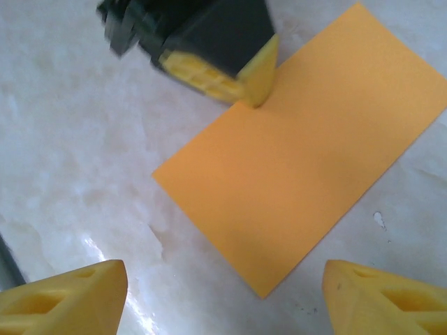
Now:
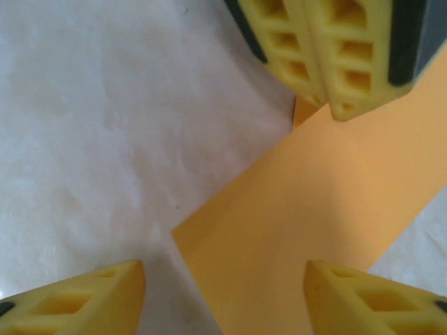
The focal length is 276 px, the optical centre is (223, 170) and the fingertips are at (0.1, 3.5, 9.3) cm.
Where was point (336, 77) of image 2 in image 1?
[224, 87]
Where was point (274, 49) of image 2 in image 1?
[200, 86]
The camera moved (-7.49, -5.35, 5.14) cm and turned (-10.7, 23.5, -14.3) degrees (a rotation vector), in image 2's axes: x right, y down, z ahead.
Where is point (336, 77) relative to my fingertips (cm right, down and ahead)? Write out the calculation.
Match in image 1: (224, 87)
Lens distortion: small
With the camera's turn undone = (224, 87) rotated by (10.7, -23.5, 14.3) degrees = (132, 6)
Disparity in x = 132 − 336 = -204 px
Pixels from centre = 132 − 223 = -91 px
Depth = (focal length × move right − pixels from centre × move ahead) / disparity = (276 × (-7.49) − (-91) × 5.14) / (-204) = (-2067.24 − (-467.74)) / (-204) = -1599.5 / (-204) = 7.8 cm
Right of the camera = (x − centre x) × depth / focal length = (336 − 223) × 7.8 / 276 = 3.2 cm
Down from the camera = (y − centre y) × depth / focal length = (77 − 170) × 7.8 / 276 = -2.6 cm
Offset = (right, down, depth) − fingertips = (3.2, -2.6, 7.8) − (0.1, 3.5, 9.3) = (3.1, -6.1, -1.5) cm
Is that point where the fingertips would close? no
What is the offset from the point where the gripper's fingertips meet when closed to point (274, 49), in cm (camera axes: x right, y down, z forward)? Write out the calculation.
Match in image 1: (200, 86)
Lens distortion: small
With the camera's turn undone = (200, 86) rotated by (10.7, -23.5, 14.3) degrees = (103, -9)
Disparity in x = 103 − 274 = -171 px
Pixels from centre = 103 − 223 = -120 px
Depth = (focal length × move right − pixels from centre × move ahead) / disparity = (276 × (-7.49) − (-120) × 5.14) / (-171) = (-2067.24 − (-616.8)) / (-171) = -1450.44 / (-171) = 8.5 cm
Right of the camera = (x − centre x) × depth / focal length = (274 − 223) × 8.5 / 276 = 1.6 cm
Down from the camera = (y − centre y) × depth / focal length = (49 − 170) × 8.5 / 276 = -3.7 cm
Offset = (right, down, depth) − fingertips = (1.6, -3.7, 8.5) − (0.1, 3.5, 9.3) = (1.5, -7.2, -0.8) cm
Is that point where the fingertips would close? no
